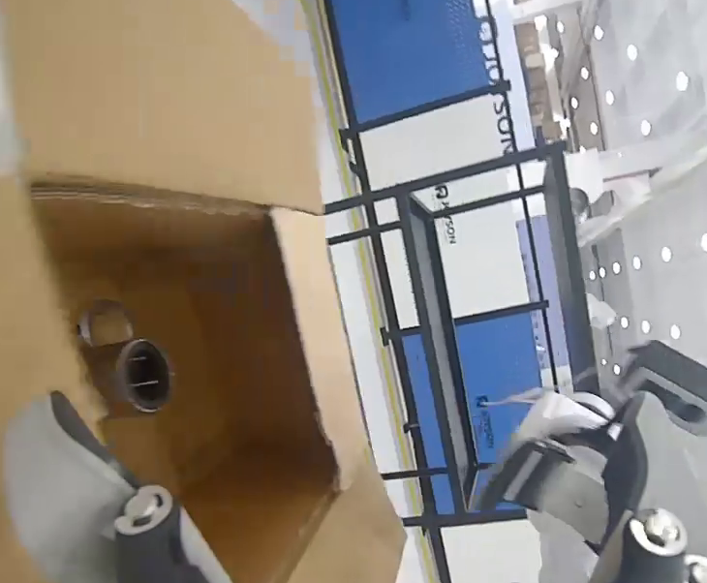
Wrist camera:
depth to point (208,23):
28.5 centimetres
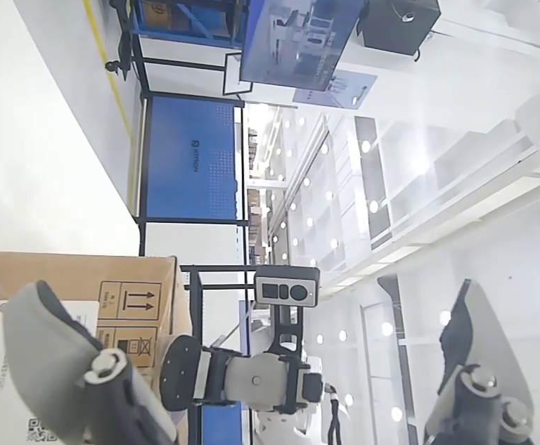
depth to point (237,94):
353.9 centimetres
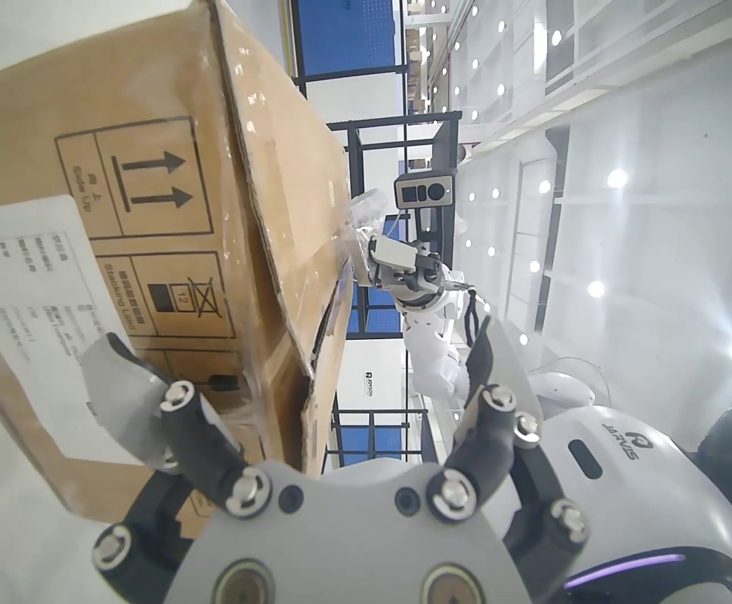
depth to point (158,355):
9.8 centimetres
